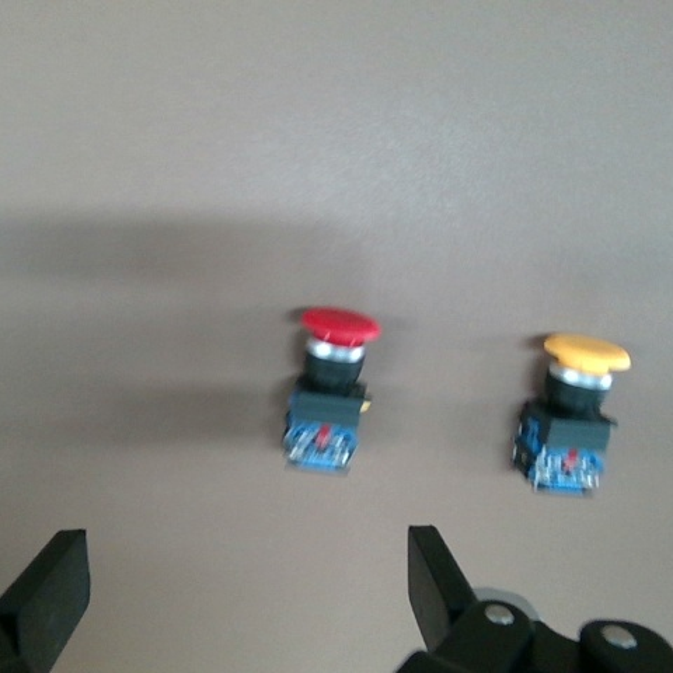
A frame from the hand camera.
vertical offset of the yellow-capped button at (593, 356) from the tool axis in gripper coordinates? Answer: The gripper should go 4.0 cm up.
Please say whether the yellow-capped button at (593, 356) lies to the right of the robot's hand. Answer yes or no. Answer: Yes.
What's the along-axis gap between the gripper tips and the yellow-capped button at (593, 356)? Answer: 9.7 cm or so.
